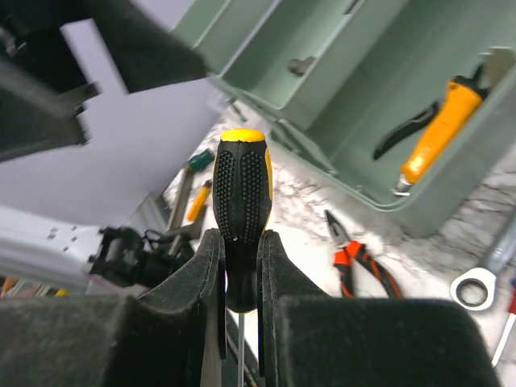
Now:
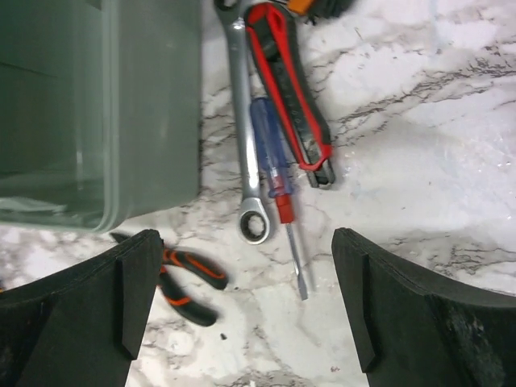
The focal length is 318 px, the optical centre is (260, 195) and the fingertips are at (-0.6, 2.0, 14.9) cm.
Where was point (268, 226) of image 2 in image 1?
[487, 303]
